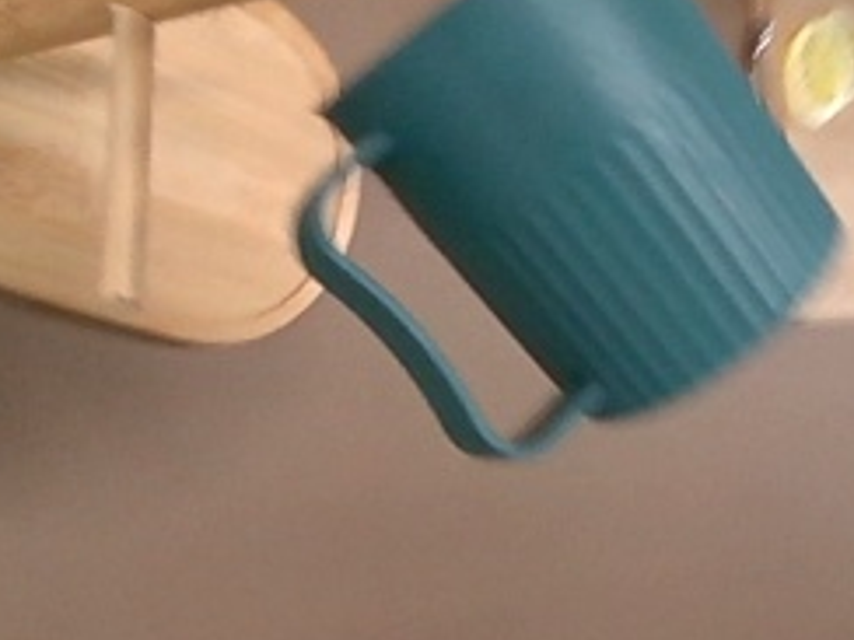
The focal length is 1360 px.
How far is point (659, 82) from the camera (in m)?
0.250
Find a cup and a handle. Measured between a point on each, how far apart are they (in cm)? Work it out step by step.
Cup: pixel (575, 138), depth ≈ 24.5 cm
Handle: pixel (351, 285), depth ≈ 28.4 cm
Gap across the image ≈ 5.2 cm
Depth gap = 28.4 - 24.5 = 3.9 cm
Distance = √(gap across the image² + depth gap²) = √(5.2² + 3.9²) = 6.5 cm
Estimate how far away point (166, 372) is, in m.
0.499
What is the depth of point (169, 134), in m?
0.491
